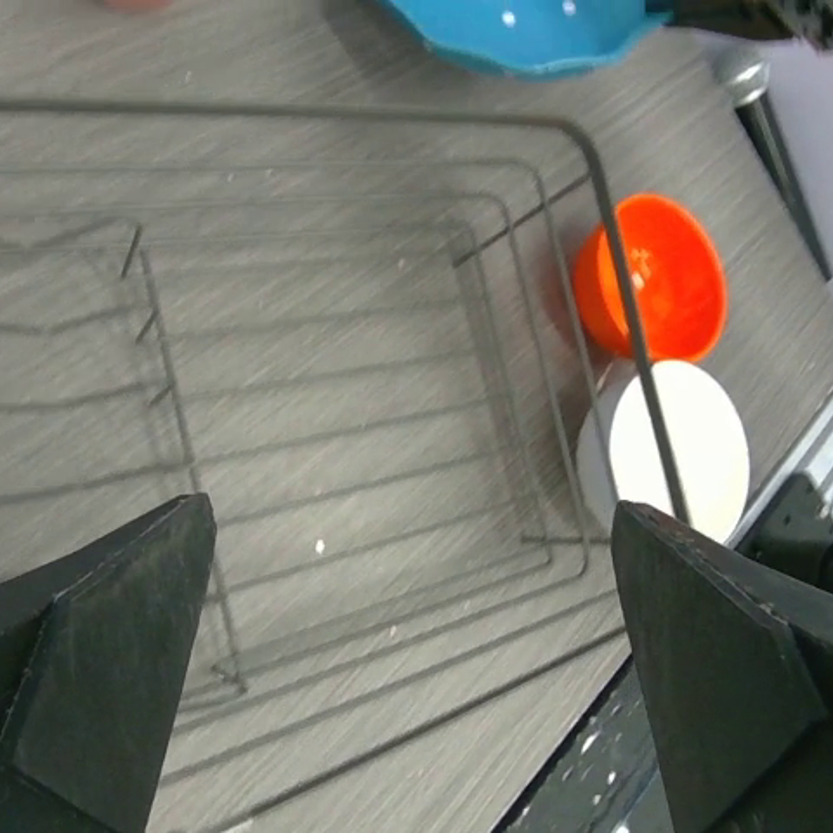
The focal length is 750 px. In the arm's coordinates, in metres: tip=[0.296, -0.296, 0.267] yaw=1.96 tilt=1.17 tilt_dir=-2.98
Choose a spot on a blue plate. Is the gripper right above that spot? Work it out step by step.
Blue plate: at (538, 39)
Spot straight below the gripper: (167, 562)
Gap right in the image ~ 0.161 m
Gap up in the image ~ 0.289 m
Image right, in the arm's axes = (cos(yaw), sin(yaw)) = (cos(1.96), sin(1.96)) = (-0.379, 0.925)
Image up, in the arm's axes = (-sin(yaw), cos(yaw)) = (-0.925, -0.379)
Move = gap right * image right + gap up * image up = 0.161 * (-0.379, 0.925) + 0.289 * (-0.925, -0.379) = (-0.328, 0.039) m
Target = tip + move = (0.296, -0.296) + (-0.328, 0.039) = (-0.032, -0.257) m
Distance to move = sqrt((-0.328)**2 + 0.039**2) = 0.330 m
Lined up (within 0.02 m)? 0.330 >= 0.02, so no
